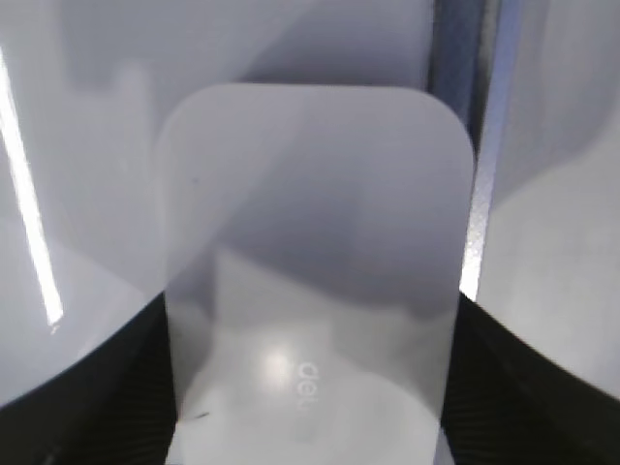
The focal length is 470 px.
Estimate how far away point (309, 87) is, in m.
0.087
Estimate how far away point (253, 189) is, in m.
0.090
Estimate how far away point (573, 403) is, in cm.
7.0
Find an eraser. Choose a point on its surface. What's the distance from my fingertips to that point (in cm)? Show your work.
Where the fingertips would meet: at (307, 314), depth ≈ 12.1 cm
Eraser: at (316, 271), depth ≈ 9.4 cm
Forward = object depth − fingertip depth = 9.4 − 12.1 = -2.7 cm
Right of the fingertips ≈ 0.2 cm
Down from the fingertips ≈ -1.4 cm
Distance = √(forward² + right² + down²) = √((-2.7)² + 0.2² + (-1.4)²) = 3.0 cm
